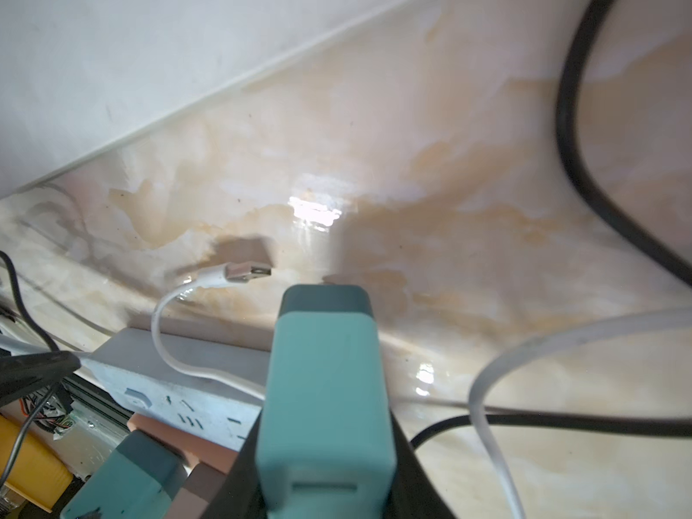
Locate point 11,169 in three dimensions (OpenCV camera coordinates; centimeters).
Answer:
(-14.9, -3.7, 11.5)

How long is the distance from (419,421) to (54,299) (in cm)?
26.0

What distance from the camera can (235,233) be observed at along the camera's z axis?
0.112m

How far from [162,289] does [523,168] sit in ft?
0.529

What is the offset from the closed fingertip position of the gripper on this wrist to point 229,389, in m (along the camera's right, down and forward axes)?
(-0.044, 0.005, 0.029)

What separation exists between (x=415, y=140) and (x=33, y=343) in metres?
0.387

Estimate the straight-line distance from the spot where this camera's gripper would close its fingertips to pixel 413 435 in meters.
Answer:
0.064

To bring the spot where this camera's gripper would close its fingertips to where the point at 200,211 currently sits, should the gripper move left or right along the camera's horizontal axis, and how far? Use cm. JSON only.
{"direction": "left", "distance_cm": 5.1}

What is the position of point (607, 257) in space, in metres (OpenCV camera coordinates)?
(0.065, -0.001, 0.079)

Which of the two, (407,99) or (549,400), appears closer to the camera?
(407,99)

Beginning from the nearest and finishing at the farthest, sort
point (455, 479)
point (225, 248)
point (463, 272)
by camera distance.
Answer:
point (463, 272) → point (225, 248) → point (455, 479)

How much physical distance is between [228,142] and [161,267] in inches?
3.16

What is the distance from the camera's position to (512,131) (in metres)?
0.071

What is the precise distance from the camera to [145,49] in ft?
0.231

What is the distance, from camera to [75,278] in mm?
172

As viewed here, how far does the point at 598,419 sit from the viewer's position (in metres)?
0.104

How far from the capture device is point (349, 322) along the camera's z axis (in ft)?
0.268

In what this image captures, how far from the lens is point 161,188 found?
112mm

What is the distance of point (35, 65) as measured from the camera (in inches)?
3.28

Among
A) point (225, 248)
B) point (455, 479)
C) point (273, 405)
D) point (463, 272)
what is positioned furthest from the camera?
point (455, 479)

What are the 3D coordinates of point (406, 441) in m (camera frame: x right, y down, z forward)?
(0.015, 0.043, 0.077)

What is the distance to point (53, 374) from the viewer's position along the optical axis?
0.131 m

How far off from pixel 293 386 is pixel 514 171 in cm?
7.2

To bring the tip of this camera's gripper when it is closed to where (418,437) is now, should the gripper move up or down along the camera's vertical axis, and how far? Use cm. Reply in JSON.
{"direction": "down", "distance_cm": 2.6}

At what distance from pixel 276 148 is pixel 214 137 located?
0.076ft

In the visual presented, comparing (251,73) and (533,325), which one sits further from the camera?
(533,325)

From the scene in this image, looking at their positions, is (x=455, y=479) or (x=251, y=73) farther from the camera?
(x=455, y=479)
